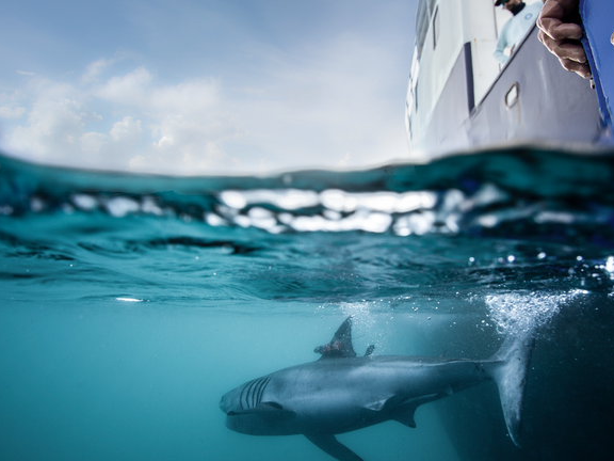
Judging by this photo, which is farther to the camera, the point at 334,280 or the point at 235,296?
the point at 235,296

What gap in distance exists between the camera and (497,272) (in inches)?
259

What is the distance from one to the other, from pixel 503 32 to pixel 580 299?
7.47m

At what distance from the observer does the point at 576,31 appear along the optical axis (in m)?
2.94

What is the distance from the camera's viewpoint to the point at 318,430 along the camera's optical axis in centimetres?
800

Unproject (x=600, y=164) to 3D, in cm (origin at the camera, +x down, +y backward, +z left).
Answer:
(-55, -238, -245)

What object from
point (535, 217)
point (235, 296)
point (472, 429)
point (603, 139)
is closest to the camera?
point (603, 139)

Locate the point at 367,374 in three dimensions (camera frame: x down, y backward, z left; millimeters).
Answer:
(3319, -7140, -1415)

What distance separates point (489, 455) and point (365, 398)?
18.2ft

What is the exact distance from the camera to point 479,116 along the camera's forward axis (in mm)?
5664

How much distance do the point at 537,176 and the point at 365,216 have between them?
6.11 feet

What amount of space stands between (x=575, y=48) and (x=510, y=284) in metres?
6.22

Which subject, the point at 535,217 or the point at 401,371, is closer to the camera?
the point at 535,217

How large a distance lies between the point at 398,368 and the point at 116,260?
22.6 ft

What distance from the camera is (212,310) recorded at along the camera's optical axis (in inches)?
791

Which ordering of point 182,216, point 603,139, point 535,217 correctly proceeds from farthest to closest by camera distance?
1. point 182,216
2. point 535,217
3. point 603,139

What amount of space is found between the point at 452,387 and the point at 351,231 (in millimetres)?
4571

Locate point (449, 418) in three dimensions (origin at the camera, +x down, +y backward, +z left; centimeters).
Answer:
(755, -1205, -573)

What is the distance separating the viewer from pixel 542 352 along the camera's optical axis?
842cm

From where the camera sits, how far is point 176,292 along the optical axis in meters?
13.0

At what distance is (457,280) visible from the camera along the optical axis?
7734mm

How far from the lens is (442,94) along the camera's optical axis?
760 centimetres

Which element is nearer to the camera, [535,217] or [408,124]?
[535,217]
